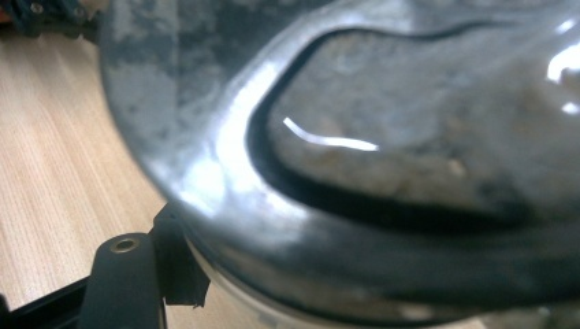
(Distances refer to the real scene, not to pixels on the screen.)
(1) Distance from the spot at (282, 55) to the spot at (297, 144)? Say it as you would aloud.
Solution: Seven centimetres
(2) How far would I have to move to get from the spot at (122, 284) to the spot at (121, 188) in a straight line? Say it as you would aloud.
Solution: Thirteen centimetres
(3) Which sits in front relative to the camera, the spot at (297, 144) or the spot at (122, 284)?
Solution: The spot at (122, 284)
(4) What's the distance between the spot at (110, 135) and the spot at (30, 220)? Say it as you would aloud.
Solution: Six centimetres
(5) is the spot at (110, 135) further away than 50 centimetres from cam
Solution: No
